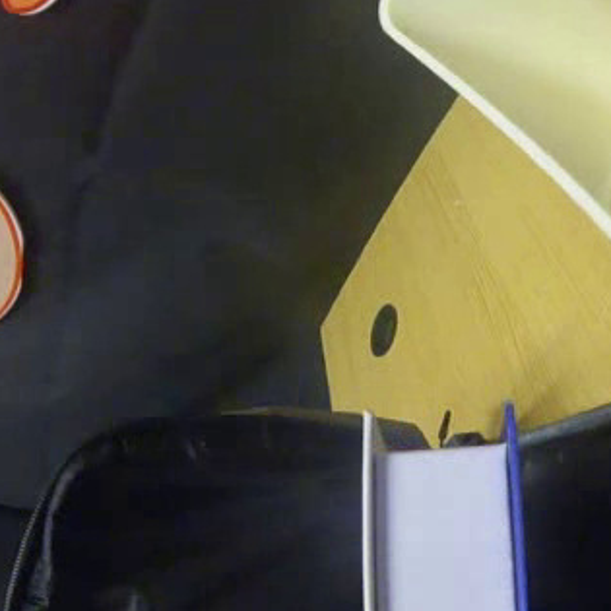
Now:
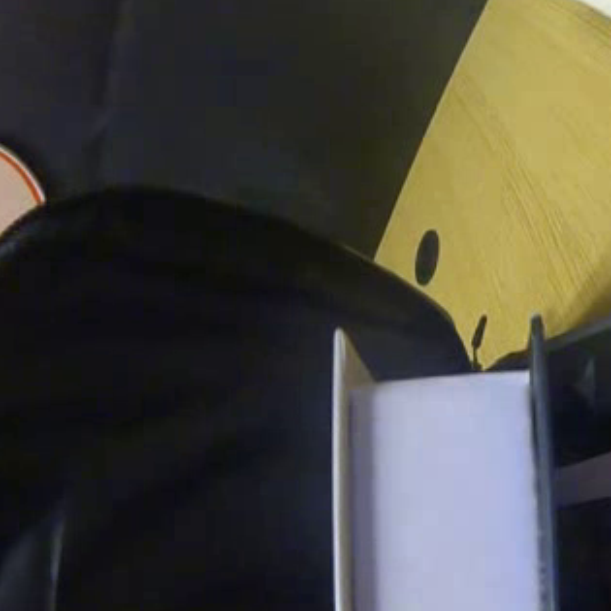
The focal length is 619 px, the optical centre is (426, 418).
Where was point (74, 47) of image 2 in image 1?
[76, 93]
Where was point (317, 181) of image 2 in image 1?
[279, 242]
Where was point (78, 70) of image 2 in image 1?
[76, 117]
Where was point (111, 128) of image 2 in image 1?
[98, 177]
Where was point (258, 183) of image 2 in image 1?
[227, 241]
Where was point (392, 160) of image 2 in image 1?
[353, 227]
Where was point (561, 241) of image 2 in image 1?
[518, 337]
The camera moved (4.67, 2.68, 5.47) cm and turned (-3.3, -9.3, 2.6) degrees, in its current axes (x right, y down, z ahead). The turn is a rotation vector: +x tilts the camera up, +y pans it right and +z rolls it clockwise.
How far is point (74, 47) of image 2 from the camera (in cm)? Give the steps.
Match in image 1: (76, 93)
Lens distortion: too large to triangulate
Depth by eye ~ 35.7 cm
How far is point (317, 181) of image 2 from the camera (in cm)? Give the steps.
Match in image 1: (279, 242)
Lens distortion: too large to triangulate
Depth by eye ~ 58.2 cm
